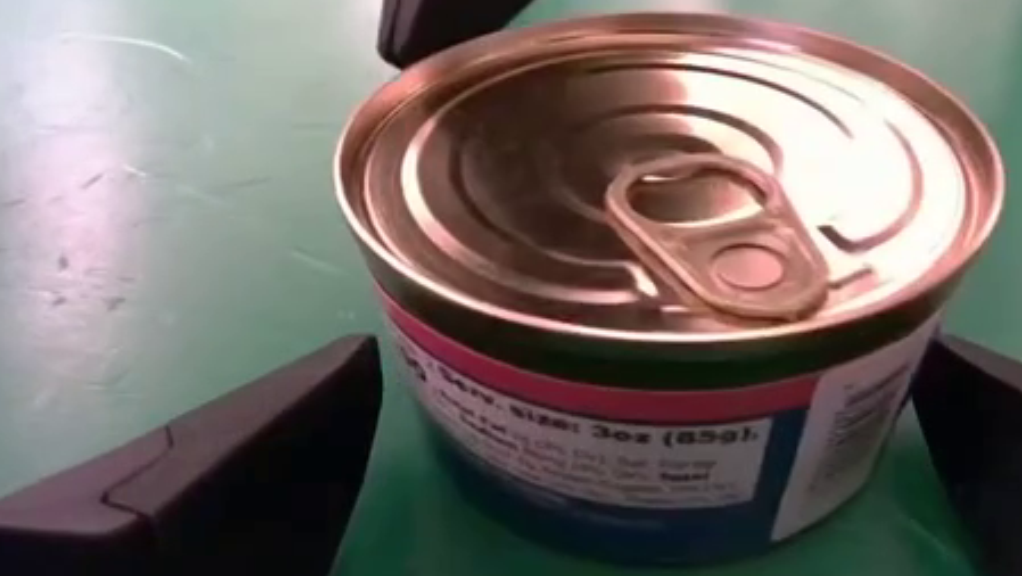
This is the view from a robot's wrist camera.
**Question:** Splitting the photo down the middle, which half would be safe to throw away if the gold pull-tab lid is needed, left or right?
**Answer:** left

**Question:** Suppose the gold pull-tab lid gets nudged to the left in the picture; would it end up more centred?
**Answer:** yes

